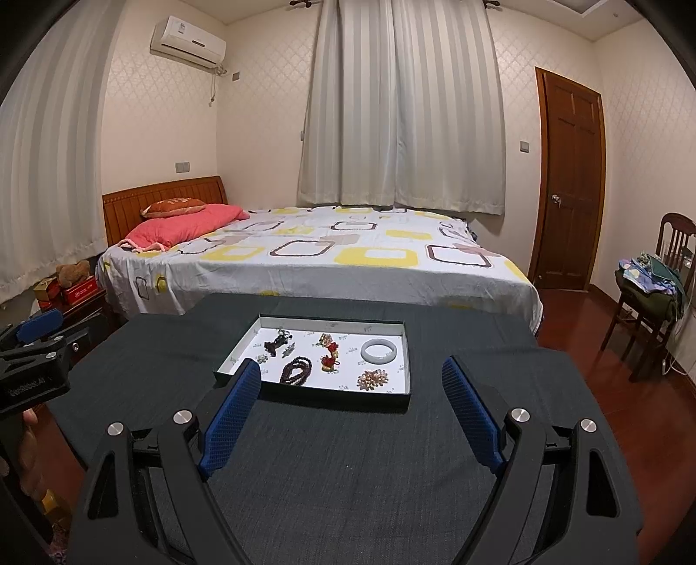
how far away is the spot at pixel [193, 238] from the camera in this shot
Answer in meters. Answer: 1.29 m
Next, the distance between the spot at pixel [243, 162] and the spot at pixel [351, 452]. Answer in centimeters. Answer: 245 cm
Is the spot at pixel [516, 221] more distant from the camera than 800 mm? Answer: Yes
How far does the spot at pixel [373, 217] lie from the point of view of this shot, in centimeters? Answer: 163 cm
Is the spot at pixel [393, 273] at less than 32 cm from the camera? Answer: No
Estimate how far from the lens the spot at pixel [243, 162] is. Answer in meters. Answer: 2.08 m
